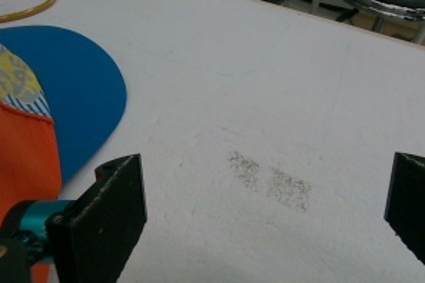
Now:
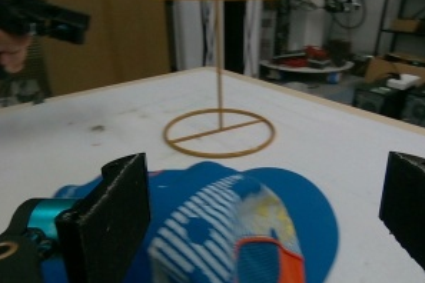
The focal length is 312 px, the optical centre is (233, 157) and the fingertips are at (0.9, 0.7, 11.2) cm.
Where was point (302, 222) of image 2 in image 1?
[75, 87]
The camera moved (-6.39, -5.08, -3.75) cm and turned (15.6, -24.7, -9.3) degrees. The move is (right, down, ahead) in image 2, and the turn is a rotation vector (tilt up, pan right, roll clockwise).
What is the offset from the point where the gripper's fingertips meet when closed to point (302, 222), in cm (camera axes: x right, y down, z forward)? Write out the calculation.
In image 1: (75, 87)
Lens distortion: small
Without the rotation = (75, 87) rotated by (-15.6, 24.7, 9.3) degrees = (228, 165)
Disparity in x = 228 - 302 = -74 px
Pixels from centre = 228 - 233 = -5 px
Depth = (focal length * move right - pixels from centre * move ahead) / disparity = (312 * (-6.39) - (-5) * (-3.75)) / (-74) = (-1993.68 - 18.75) / (-74) = -2012.43 / (-74) = 27.2 cm
Right of the camera = (x - centre x) * depth / focal length = (302 - 233) * 27.2 / 312 = 6.0 cm
Down from the camera = (y - centre y) * depth / focal length = (222 - 157) * 27.2 / 312 = 5.7 cm
From the fingertips = (right, down, depth) - fingertips = (6.0, 5.7, 27.2) - (0.9, 0.7, 11.2) = (5.1, 5.0, 16.0) cm
Between the fingers? no
